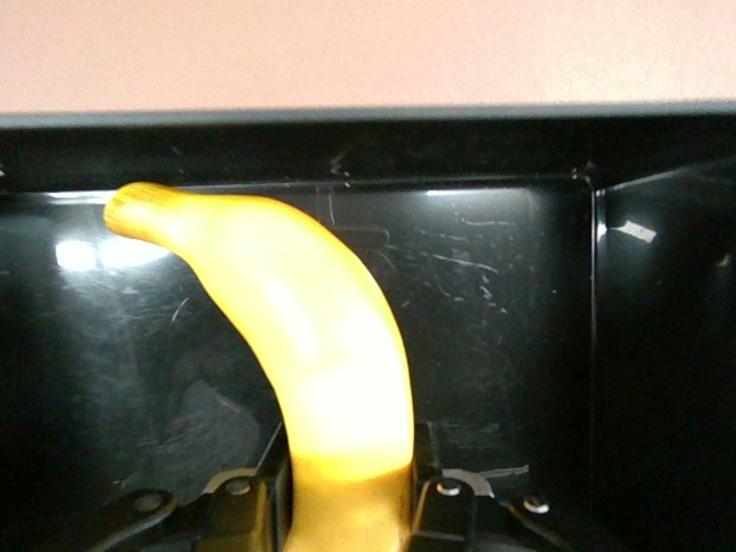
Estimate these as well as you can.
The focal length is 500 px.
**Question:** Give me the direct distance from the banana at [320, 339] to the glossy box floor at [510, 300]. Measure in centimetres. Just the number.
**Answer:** 14.3

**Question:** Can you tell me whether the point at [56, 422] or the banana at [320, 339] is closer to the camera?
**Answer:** banana at [320, 339]

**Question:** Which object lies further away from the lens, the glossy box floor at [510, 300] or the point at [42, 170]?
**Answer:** glossy box floor at [510, 300]

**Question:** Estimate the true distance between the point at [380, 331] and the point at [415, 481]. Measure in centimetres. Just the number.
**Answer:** 4.2

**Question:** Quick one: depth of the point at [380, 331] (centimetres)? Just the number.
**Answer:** 12.9

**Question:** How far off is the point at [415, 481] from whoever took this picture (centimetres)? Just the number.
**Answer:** 13.2

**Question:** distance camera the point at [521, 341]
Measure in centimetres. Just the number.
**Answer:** 24.3

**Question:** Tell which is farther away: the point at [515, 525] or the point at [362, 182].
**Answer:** point at [362, 182]

